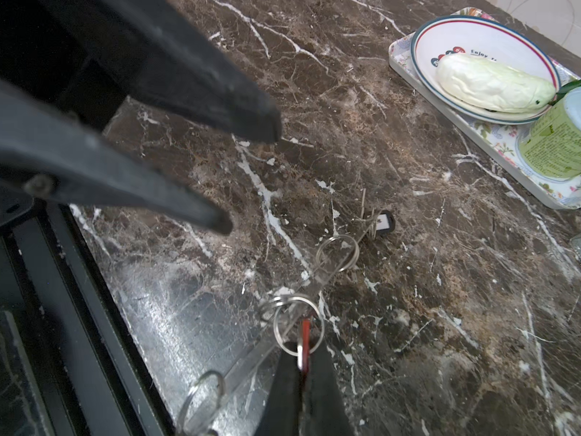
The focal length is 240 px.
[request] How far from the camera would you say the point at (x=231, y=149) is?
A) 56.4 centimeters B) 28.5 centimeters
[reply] B) 28.5 centimeters
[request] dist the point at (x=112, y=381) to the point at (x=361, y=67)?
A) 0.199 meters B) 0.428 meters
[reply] B) 0.428 meters
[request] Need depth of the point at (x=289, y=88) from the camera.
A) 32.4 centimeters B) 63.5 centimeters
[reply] A) 32.4 centimeters
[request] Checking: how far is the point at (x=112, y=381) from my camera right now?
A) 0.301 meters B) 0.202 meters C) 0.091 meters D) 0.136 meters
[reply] B) 0.202 meters
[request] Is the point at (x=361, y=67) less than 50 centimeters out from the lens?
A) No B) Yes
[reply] B) Yes
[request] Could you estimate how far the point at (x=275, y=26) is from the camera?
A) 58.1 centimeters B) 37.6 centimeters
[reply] B) 37.6 centimeters
